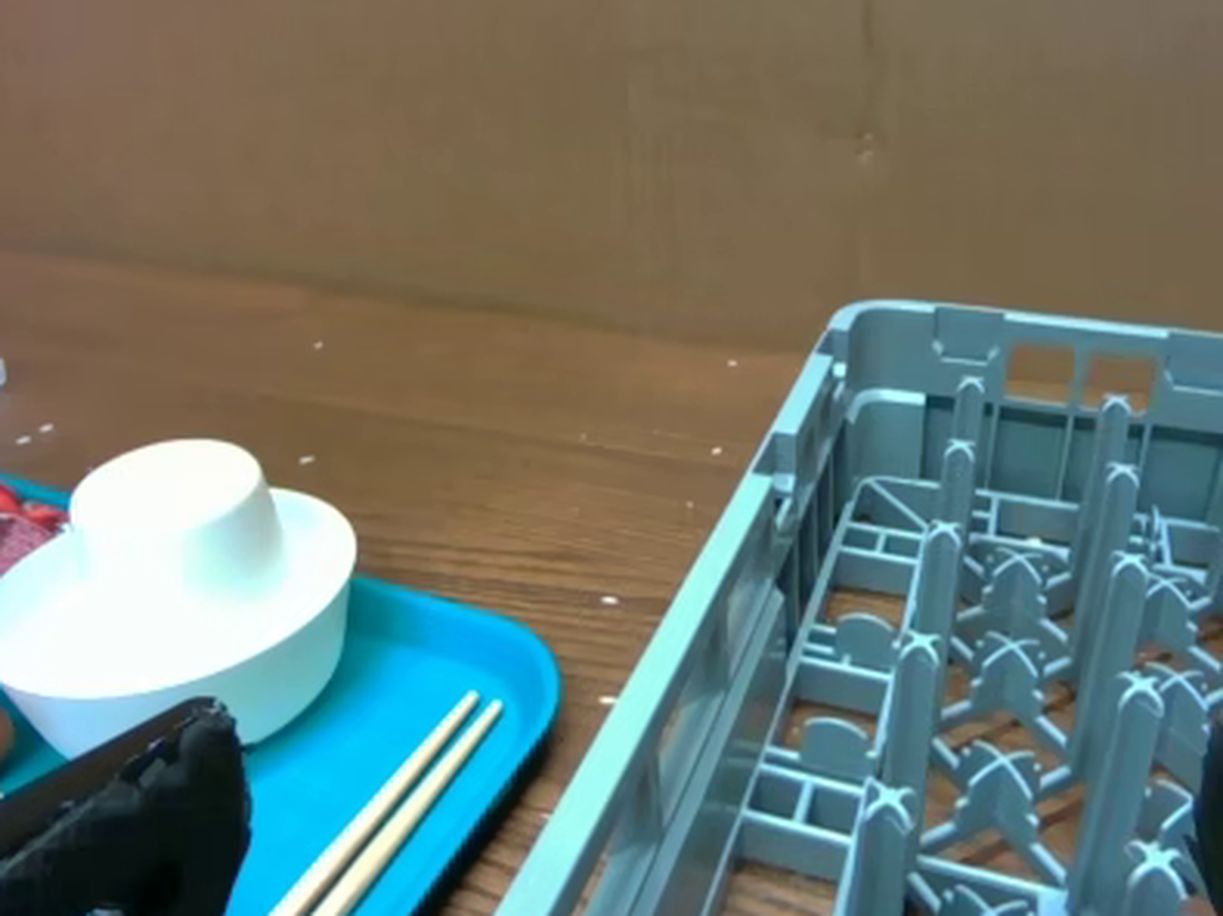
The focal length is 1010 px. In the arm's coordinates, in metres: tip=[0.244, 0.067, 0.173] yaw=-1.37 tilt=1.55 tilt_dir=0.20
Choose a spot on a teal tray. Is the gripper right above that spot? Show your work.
Teal tray: at (435, 651)
Where the gripper would land: below the image
Gap right in the image ≈ -0.108 m
Gap up in the image ≈ 0.231 m
Image right, in the arm's axes = (cos(yaw), sin(yaw)) = (cos(-1.37), sin(-1.37)) = (0.199, -0.980)
Image up, in the arm's axes = (-sin(yaw), cos(yaw)) = (0.980, 0.199)
Move = gap right × image right + gap up × image up = -0.108 × (0.199, -0.980) + 0.231 × (0.980, 0.199) = (0.205, 0.152) m
New position = tip + move = (0.244, 0.067) + (0.205, 0.152) = (0.449, 0.219) m
Length of the move = √(0.205² + 0.152²) = 0.255 m
Lined up (within 0.02 m)? 0.255 ≥ 0.02, so no
